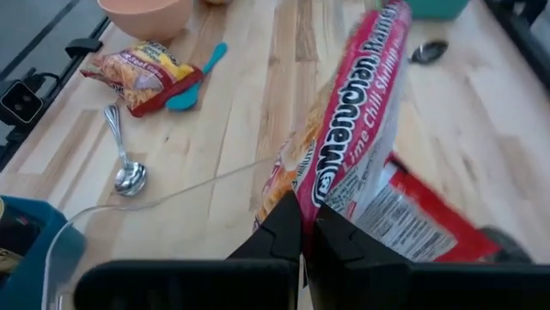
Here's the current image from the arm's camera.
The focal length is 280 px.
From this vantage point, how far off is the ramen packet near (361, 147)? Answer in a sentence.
The ramen packet near (361, 147) has a depth from the camera of 10.5 centimeters.
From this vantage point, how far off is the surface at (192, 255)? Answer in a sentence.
The surface at (192, 255) has a depth from the camera of 28.2 centimeters.
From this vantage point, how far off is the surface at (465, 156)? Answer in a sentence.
The surface at (465, 156) has a depth from the camera of 33.8 centimeters.
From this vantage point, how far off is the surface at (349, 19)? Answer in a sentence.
The surface at (349, 19) has a depth from the camera of 51.9 centimeters.
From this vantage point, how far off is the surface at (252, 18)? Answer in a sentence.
The surface at (252, 18) has a depth from the camera of 53.1 centimeters.
